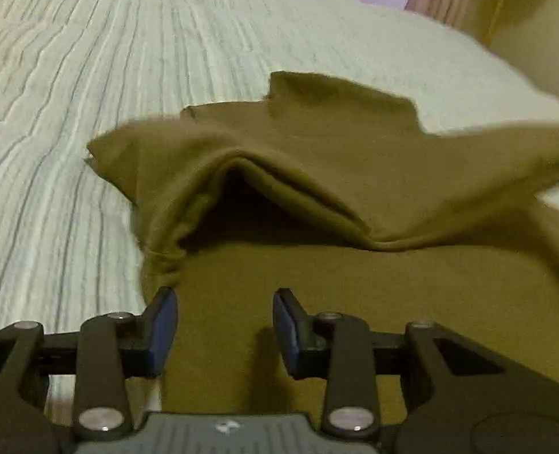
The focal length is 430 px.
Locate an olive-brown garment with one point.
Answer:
[349,170]

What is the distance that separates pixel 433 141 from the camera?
31.3cm

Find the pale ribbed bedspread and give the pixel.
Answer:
[6, 113]

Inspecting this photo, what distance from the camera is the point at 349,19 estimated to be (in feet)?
2.951

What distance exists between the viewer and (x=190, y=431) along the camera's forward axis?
0.202ft

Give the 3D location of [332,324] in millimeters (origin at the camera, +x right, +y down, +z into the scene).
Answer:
(14, 24, 105)

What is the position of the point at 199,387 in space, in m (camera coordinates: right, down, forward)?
(-0.028, 0.059, 0.148)

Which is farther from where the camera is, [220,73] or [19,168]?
[220,73]

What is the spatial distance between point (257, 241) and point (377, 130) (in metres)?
0.227

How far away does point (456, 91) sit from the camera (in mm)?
678

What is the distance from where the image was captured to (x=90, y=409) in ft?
0.205

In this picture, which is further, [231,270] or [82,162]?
[82,162]

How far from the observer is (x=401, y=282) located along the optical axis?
0.221 meters

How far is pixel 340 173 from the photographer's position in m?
0.272

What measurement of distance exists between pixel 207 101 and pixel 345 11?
76.2 cm

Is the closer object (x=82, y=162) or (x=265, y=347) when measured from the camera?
(x=265, y=347)

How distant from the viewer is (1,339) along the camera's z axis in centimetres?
8.0

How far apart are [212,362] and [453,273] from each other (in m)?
0.154

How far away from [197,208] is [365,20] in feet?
3.052
